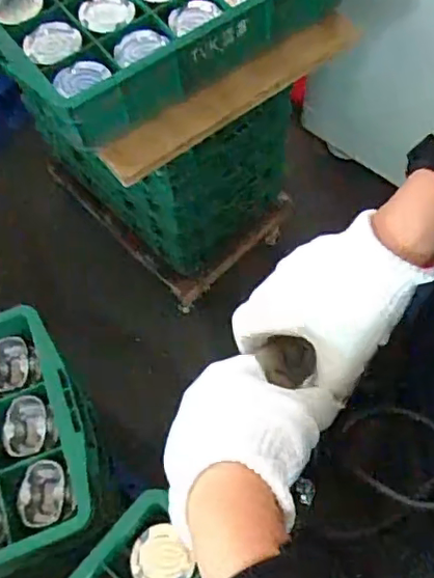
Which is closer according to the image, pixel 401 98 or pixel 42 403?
pixel 42 403

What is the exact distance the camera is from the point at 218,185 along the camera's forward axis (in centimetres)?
113.0

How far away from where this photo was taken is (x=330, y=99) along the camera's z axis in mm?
949

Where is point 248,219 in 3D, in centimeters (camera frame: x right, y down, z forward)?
(6.9, -14.7, 122.4)

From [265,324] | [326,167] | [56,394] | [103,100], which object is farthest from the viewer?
[326,167]

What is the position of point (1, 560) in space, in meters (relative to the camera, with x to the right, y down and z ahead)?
(-0.252, 0.320, 0.733)

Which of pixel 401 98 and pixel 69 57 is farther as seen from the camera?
pixel 401 98

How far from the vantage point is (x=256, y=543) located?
0.869 feet

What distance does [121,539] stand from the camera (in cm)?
74.0

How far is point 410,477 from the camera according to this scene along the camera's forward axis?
1.070 ft

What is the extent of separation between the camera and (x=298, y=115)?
100.6 cm

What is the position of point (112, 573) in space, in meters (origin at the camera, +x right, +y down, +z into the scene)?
(-0.123, 0.339, 0.735)

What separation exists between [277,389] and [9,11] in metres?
0.745

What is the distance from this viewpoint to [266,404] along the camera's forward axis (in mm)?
330

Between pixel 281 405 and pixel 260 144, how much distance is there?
798 millimetres

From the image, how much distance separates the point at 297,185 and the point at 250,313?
839 mm

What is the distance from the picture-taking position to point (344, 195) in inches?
48.74

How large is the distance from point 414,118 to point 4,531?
88.8 centimetres

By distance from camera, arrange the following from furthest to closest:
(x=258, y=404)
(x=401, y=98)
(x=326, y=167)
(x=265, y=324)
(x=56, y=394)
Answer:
(x=326, y=167) → (x=401, y=98) → (x=56, y=394) → (x=265, y=324) → (x=258, y=404)

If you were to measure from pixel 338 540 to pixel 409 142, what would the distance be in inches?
34.00

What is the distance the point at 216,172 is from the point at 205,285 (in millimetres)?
295

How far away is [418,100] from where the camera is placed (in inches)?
37.85

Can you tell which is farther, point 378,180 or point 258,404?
point 378,180
